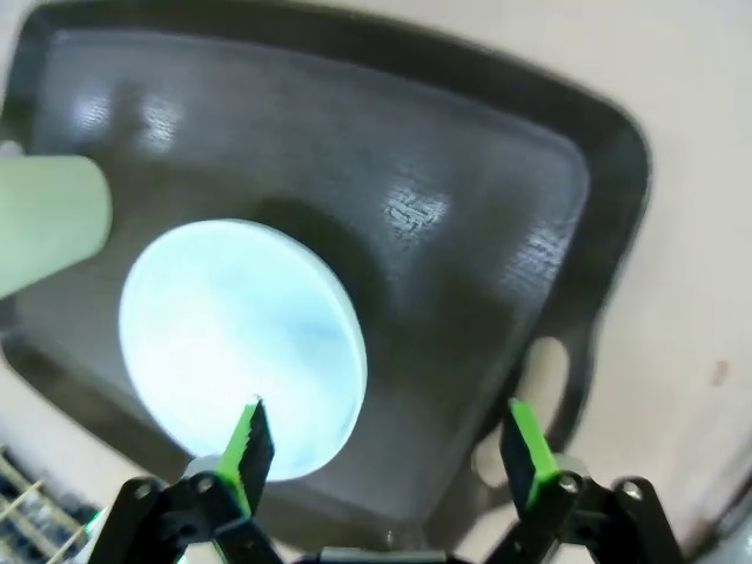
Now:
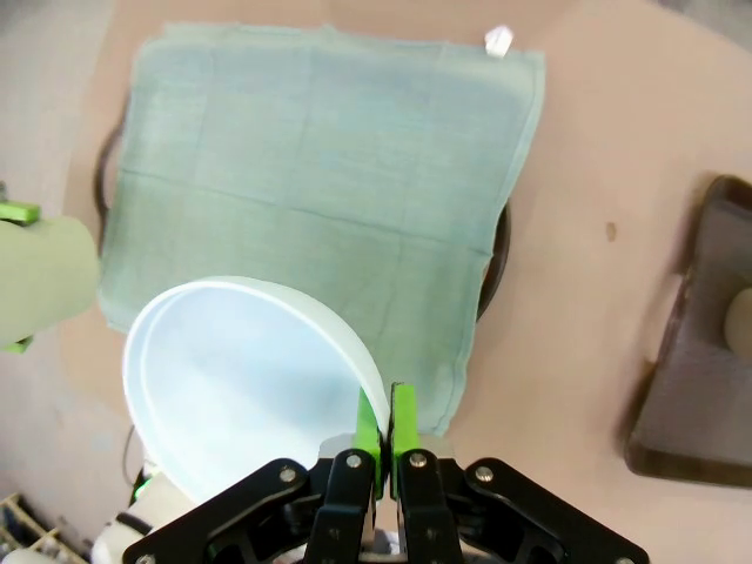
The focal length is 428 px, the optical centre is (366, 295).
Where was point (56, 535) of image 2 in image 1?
[40, 488]
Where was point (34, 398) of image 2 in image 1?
hidden
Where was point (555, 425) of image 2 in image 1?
out of view
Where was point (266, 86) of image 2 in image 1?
[156, 64]
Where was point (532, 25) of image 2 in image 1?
out of view
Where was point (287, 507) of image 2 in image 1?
on the gripper
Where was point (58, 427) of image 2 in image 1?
hidden
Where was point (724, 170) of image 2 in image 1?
out of view
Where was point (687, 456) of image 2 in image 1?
out of view
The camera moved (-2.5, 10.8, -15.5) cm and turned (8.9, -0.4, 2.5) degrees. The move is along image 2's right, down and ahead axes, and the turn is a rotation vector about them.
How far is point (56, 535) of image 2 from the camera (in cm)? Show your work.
Same point in image 1: (40, 488)
Lens distortion: too large to triangulate
Estimated depth: about 222.4 cm
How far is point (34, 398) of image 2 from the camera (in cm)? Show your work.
Same point in image 1: hidden, so can't triangulate
Estimated depth: about 187.3 cm
